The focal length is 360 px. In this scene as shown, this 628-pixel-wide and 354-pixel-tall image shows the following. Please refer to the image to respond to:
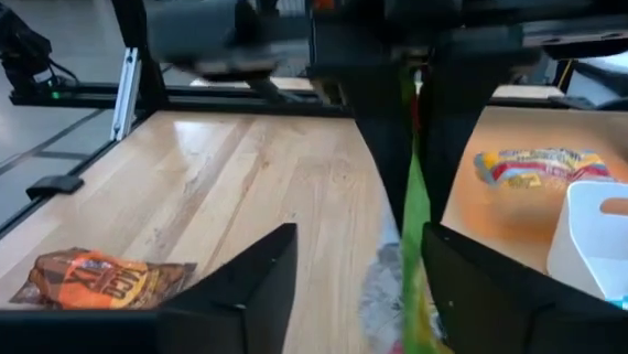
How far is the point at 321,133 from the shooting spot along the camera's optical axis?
0.552 metres

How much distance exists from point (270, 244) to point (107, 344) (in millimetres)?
54

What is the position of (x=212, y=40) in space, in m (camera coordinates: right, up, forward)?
(-0.033, 0.044, 0.115)

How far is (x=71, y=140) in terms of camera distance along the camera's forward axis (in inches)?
92.09

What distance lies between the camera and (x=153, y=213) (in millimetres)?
404

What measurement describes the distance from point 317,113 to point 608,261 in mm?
426

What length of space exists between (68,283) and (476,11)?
0.338 meters

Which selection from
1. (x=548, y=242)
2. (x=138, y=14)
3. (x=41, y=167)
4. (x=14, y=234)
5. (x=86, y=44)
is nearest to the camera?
(x=548, y=242)

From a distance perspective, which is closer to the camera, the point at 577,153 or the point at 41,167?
the point at 577,153

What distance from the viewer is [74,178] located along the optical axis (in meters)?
0.456

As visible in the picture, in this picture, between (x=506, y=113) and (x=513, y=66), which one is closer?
(x=513, y=66)

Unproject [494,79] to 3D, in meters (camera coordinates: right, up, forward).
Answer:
(0.056, 0.030, 0.108)

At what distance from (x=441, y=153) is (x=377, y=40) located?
0.044 m

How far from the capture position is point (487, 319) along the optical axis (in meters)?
0.070

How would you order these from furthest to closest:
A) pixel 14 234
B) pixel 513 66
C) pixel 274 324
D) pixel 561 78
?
pixel 561 78, pixel 14 234, pixel 513 66, pixel 274 324

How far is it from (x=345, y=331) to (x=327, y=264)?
70mm

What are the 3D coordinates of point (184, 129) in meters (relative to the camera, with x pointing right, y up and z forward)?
(-0.206, 0.076, 0.575)

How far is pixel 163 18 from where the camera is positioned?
0.116 meters

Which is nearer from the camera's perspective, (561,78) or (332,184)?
(332,184)

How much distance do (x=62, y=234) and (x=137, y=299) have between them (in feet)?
0.509

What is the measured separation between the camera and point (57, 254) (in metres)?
0.315

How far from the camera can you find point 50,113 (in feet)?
8.859

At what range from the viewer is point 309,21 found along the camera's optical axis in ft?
0.387
